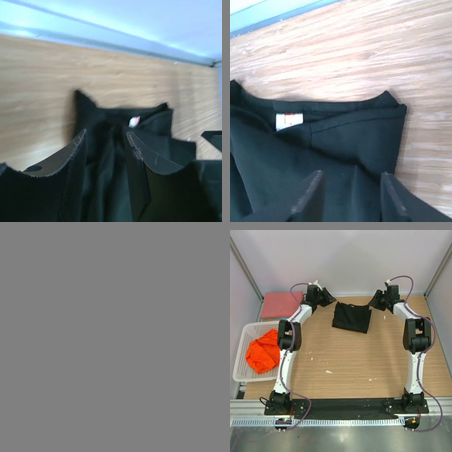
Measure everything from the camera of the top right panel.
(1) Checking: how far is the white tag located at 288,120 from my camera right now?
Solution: about 0.264m
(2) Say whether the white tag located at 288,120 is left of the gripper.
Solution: yes
